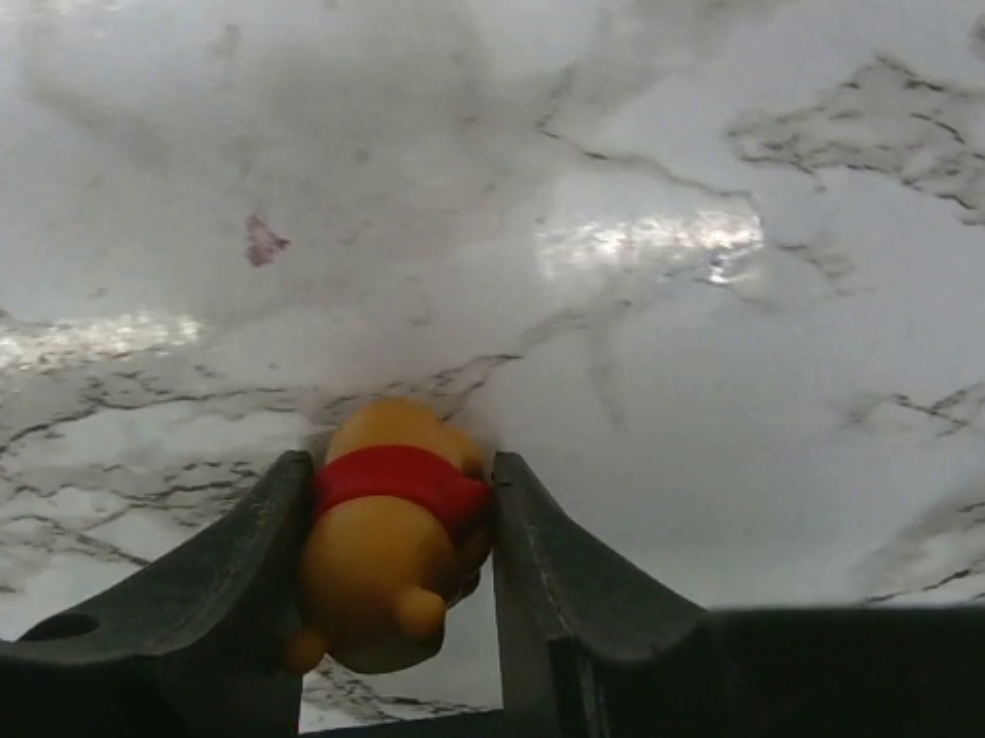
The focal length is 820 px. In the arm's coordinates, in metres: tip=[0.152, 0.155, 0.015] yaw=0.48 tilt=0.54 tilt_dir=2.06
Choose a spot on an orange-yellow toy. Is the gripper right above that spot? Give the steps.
Orange-yellow toy: pixel (399, 540)
Where the gripper would land: (405, 474)
Error right in the image ≈ 0.001 m
Error up in the image ≈ 0.005 m, after correcting for the viewing angle (in raw pixels, the point is below the landing spot)
Image right, in the arm's axes = (cos(yaw), sin(yaw)) = (cos(0.48), sin(0.48)) = (0.887, 0.462)
Image up, in the arm's axes = (-sin(yaw), cos(yaw)) = (-0.462, 0.887)
Move = error right × image right + error up × image up = 0.001 × (0.887, 0.462) + 0.005 × (-0.462, 0.887) = (-0.001, 0.005) m
New position = tip + move = (0.152, 0.155) + (-0.001, 0.005) = (0.151, 0.160) m
Length of the move = √((-0.001)² + 0.005²) = 0.005 m
Lined up (within 0.02 m)? 0.005 < 0.02, so yes
